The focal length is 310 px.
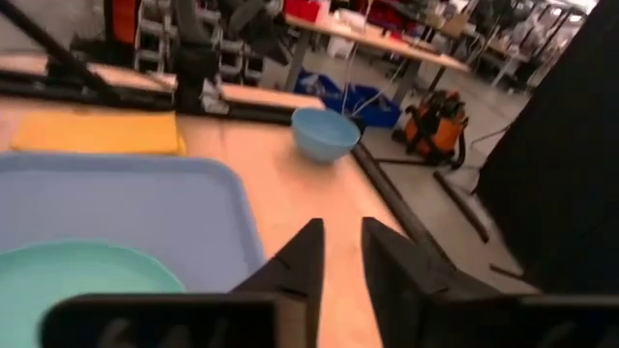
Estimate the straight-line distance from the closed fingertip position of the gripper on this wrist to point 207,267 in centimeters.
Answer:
33.8

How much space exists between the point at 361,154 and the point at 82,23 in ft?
9.315

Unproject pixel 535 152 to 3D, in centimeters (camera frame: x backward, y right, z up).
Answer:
(-216.0, 157.4, 16.3)

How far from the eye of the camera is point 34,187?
1.345ft

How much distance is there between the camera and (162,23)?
1.994m

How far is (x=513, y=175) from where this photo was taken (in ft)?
7.529

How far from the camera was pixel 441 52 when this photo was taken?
297.3cm

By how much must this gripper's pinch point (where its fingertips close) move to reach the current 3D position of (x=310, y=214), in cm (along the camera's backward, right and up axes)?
(-43.4, -1.0, -4.9)

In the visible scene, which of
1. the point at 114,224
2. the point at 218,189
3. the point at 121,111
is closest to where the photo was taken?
the point at 114,224

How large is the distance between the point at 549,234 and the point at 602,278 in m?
0.362

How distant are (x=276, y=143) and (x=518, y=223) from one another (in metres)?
2.109

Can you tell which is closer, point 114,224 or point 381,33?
point 114,224

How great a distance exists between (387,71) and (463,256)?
126.96 inches

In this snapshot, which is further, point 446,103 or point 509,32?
point 509,32

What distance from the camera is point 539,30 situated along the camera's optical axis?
18.082ft

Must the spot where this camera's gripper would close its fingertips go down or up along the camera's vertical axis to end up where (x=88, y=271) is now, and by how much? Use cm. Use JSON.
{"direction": "down", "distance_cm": 8.8}

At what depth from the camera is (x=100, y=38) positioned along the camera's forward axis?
2399 millimetres

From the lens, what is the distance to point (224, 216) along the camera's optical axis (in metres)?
0.476

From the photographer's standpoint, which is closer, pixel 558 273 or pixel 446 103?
pixel 558 273

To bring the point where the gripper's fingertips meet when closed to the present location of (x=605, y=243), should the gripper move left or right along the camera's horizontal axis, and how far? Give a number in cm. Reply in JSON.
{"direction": "right", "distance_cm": 148.1}

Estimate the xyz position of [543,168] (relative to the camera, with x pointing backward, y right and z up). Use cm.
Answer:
(-205.3, 154.9, 4.6)

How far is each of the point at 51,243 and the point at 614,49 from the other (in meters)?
2.645

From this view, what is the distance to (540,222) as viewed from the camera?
1.947m

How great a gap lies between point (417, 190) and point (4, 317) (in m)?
2.312

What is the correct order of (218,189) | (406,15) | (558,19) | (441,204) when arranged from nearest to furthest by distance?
1. (218,189)
2. (441,204)
3. (406,15)
4. (558,19)

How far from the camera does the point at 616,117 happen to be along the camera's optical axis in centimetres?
167.0

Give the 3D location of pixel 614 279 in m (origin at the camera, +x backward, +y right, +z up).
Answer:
(-1.486, 1.463, -0.502)
